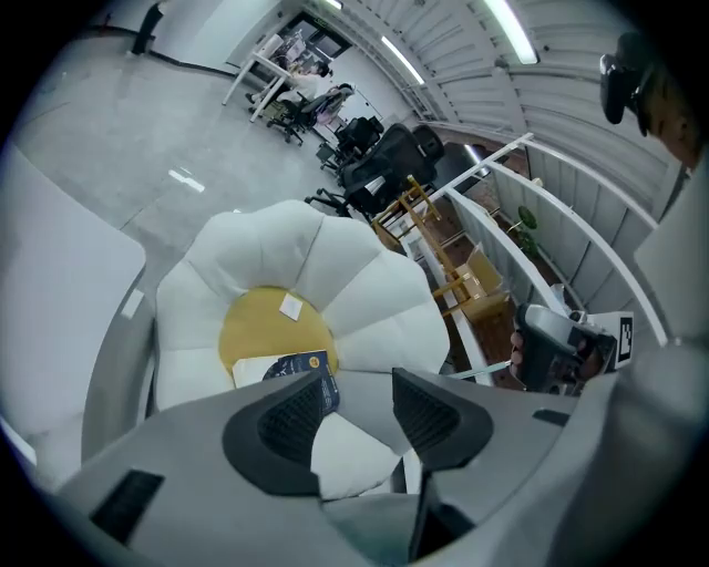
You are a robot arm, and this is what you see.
the seat at <366, 299> depth (cm): 54.1
farther from viewpoint the point at <249, 177> vs the point at <202, 280>: point at <249, 177>
the book at <291, 369> camera depth (cm): 37.8
greater camera distance (the point at <443, 247>, the point at <308, 152>): point at <308, 152>
